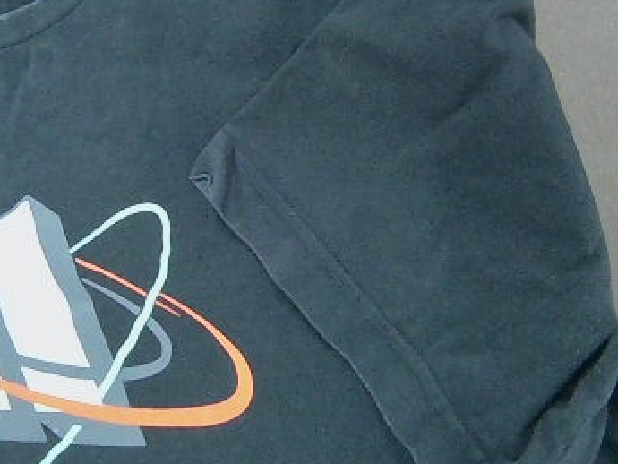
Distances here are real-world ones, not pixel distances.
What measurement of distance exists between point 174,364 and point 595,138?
0.188 meters

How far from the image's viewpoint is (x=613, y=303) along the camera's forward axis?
29.5 cm

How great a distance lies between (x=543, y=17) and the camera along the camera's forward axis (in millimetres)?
312

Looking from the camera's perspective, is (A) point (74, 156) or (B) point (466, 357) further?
(A) point (74, 156)

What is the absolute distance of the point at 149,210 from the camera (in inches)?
14.20

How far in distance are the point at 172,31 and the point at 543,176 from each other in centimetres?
17.3

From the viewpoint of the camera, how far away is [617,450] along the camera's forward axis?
285 millimetres

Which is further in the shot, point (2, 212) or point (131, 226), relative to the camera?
point (2, 212)

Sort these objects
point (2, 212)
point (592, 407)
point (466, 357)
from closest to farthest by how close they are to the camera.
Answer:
point (592, 407)
point (466, 357)
point (2, 212)

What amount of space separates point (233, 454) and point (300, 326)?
2.33 inches

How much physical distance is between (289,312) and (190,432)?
67mm

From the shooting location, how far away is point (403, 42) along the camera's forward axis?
1.023 ft

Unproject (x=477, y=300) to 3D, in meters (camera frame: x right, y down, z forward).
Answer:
(0.058, 0.023, 0.295)

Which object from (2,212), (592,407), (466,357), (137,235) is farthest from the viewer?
(2,212)

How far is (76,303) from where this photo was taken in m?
0.371

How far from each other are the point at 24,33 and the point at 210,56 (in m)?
0.102

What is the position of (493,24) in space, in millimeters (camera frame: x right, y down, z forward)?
(63, -72, 290)

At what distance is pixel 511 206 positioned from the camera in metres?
0.294

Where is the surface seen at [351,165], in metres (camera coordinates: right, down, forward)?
(0.016, -0.026, 0.324)

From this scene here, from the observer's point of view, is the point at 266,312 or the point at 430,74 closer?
the point at 430,74

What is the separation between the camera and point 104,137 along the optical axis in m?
0.372

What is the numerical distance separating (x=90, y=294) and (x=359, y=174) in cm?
13.6

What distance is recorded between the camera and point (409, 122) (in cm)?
31.3
